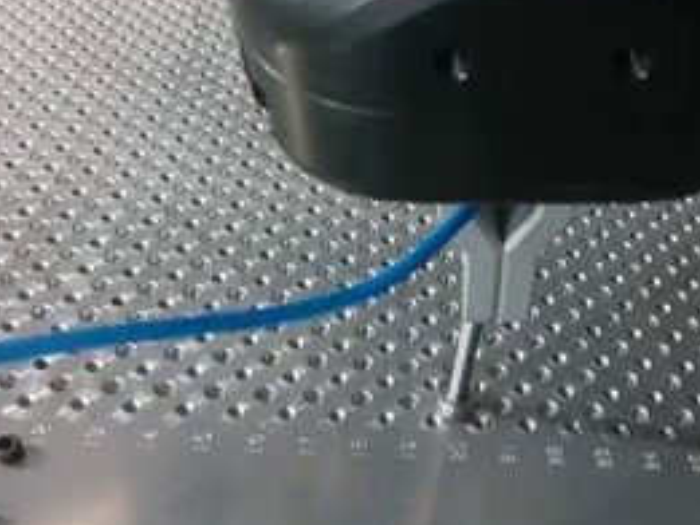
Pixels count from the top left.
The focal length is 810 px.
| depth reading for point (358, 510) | 300 mm |
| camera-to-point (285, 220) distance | 434 mm |
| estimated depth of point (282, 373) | 350 mm |
